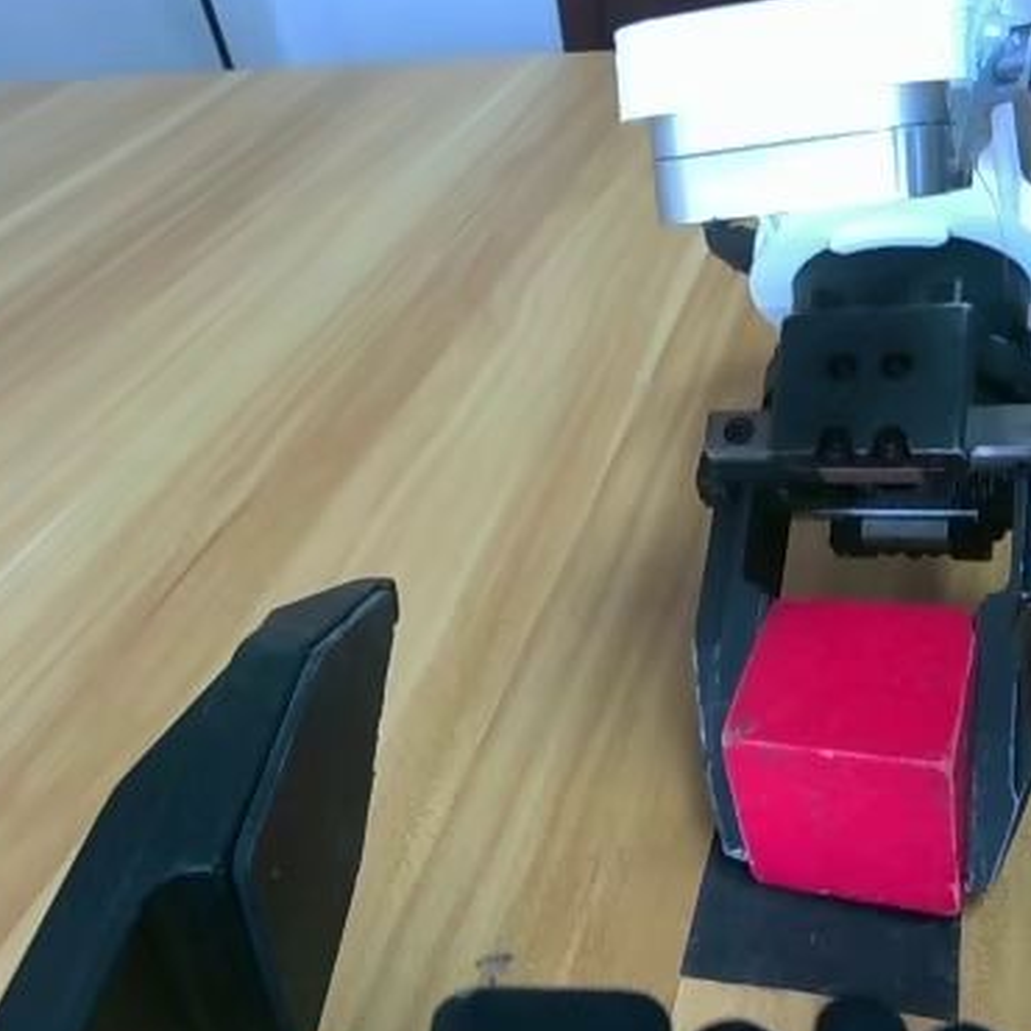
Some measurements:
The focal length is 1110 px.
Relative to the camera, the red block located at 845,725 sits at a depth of 19.7 cm.
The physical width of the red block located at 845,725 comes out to 4.2 cm.
